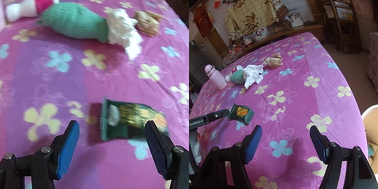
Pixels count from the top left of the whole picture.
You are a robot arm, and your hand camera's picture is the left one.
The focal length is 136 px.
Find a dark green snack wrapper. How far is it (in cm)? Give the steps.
Pixel: (130, 121)
Opposite edges: (131, 102), (134, 138)
Size in the image = √((134 - 131)² + (138 - 102)²) = 36 px
True size ≈ 4.0 cm
Depth = focal length × true size / size in the image = 136 × 4.0 / 36 = 15.1 cm
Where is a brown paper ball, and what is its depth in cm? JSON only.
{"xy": [146, 22], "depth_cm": 24.2}
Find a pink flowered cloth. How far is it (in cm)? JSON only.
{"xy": [23, 74], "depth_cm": 15.7}
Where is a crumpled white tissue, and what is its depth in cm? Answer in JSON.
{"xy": [124, 33], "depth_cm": 18.2}
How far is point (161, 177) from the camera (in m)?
0.133
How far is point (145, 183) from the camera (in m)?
0.126
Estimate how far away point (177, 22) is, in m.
0.357
